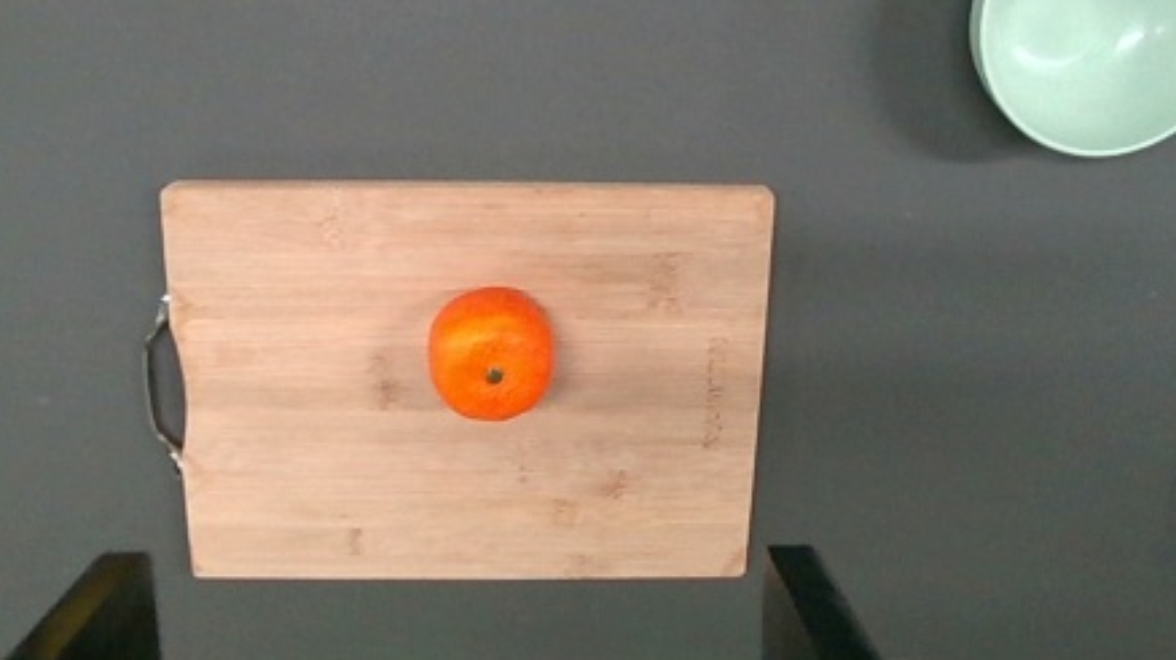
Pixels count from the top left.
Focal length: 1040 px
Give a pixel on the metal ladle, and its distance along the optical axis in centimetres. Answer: Not found
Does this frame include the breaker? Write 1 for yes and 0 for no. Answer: 0
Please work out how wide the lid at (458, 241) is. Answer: Lid not found
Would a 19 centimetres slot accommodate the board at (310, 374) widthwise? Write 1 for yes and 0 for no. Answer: 0
